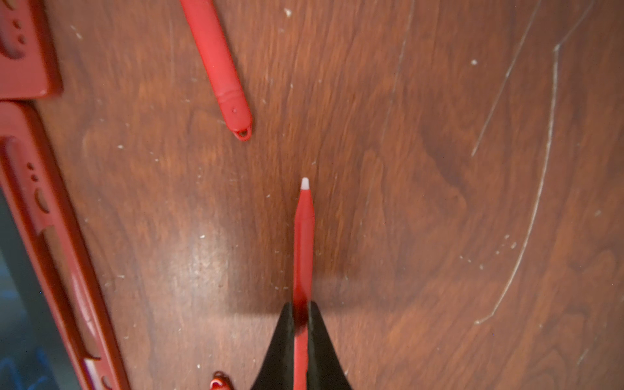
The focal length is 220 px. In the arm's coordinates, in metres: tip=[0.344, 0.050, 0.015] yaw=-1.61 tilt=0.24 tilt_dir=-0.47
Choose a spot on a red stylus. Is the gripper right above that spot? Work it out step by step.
Red stylus: pixel (237, 119)
Spot straight below the gripper: (303, 311)
Gap right in the picture ≈ -0.023 m
Gap up in the picture ≈ 0.076 m
Picture right, in the arm's axes = (cos(yaw), sin(yaw)) = (cos(-1.61), sin(-1.61)) = (-0.039, -0.999)
Picture up, in the arm's axes = (-sin(yaw), cos(yaw)) = (0.999, -0.039)
Move = gap right × picture right + gap up × picture up = -0.023 × (-0.039, -0.999) + 0.076 × (0.999, -0.039) = (0.077, 0.020) m
New position = tip + move = (0.344, 0.050) + (0.077, 0.020) = (0.421, 0.070) m
Length of the move = √(0.077² + 0.020²) = 0.080 m
Lined up (within 0.02 m)? 0.080 ≥ 0.02, so no
